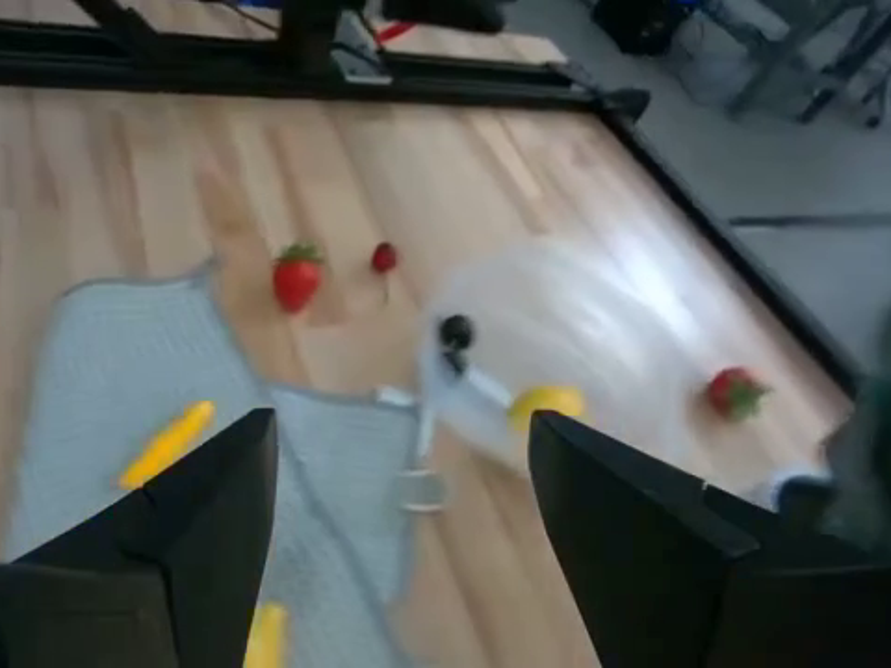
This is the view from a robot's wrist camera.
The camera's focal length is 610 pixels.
### After turning the printed photo 180 degrees, which side of the yellow lemon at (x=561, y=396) is the strawberry at (x=297, y=266) on, left or right?
Right.

### One person says the strawberry at (x=297, y=266) is left of the yellow lemon in the camera view; another says right. Which word did the correct person use: left or right?
Left.

### If you spun the picture half a turn, which of the yellow lemon or the strawberry at (x=297, y=266) would sit lower in the frame?
The strawberry.

